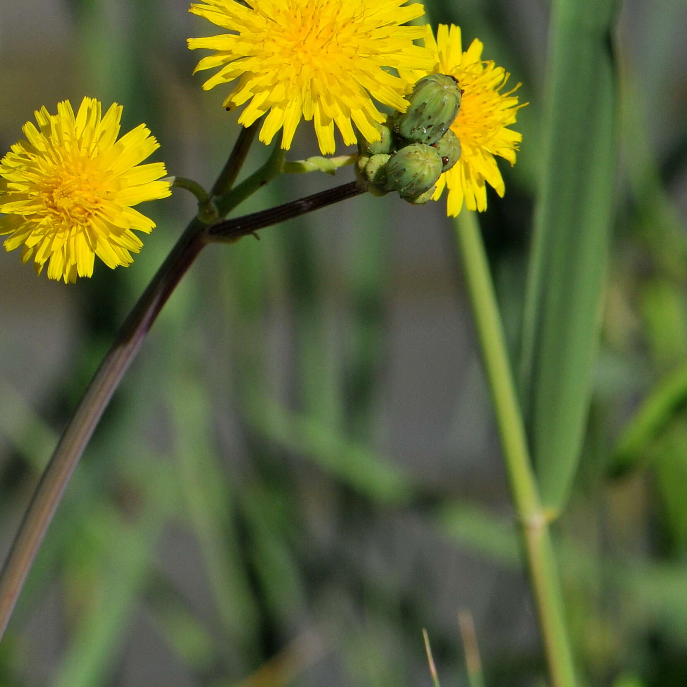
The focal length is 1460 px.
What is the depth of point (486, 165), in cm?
25.7
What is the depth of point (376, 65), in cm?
23.2
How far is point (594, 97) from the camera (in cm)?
33.4
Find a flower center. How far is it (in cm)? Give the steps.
Pixel: (312, 36)
Edge pixels: (274, 55), (350, 18)
Size in pixels = √((350 - 274)² + (55 - 18)²) = 85 px
True size ≈ 1.3 cm
Distance = focal length · true size / size in pixels = 1460 · 1.3 / 85 = 22.3 cm
